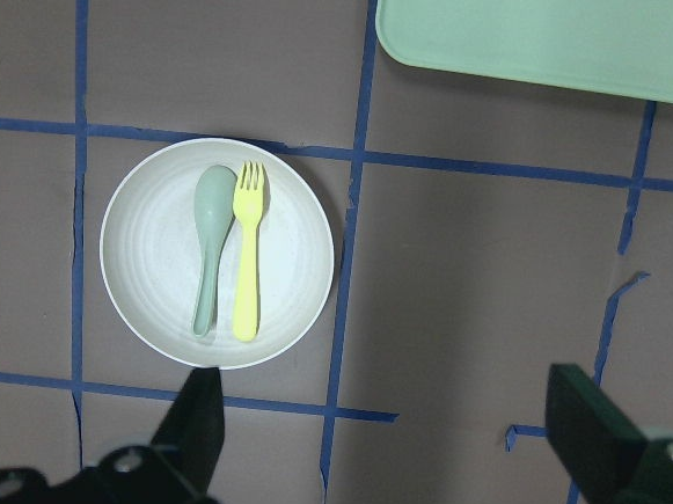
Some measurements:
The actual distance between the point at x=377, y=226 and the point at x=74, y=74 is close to 29 cm.
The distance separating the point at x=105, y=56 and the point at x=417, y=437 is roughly 43 cm.
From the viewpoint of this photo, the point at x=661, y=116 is 45 cm away.
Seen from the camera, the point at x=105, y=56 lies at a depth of 45 cm.
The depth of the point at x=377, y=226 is 47 cm.
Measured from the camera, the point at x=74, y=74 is 46 cm away.
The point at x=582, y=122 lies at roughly 45 cm from the camera.
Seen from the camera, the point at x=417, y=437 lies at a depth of 51 cm.
